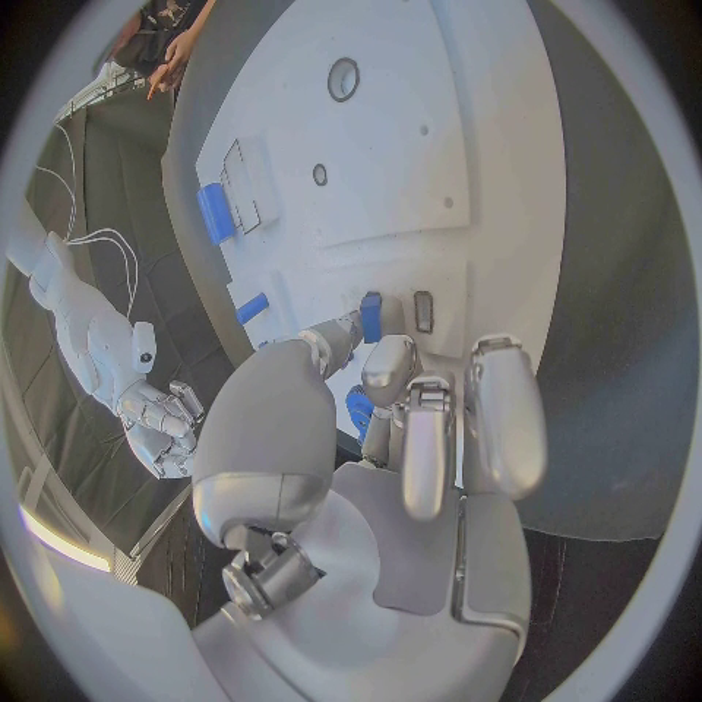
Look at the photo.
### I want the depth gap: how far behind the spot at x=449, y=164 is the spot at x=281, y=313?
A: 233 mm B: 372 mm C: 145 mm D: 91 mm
C

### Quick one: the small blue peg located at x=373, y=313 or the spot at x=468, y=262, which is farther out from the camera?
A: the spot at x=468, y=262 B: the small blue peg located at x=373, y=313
B

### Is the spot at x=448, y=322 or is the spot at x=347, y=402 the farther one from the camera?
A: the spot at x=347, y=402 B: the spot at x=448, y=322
A

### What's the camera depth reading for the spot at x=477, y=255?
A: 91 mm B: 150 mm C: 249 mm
A

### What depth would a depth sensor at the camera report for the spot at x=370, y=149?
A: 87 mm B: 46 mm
A

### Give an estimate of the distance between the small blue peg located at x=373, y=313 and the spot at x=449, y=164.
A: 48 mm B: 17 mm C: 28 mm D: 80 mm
D

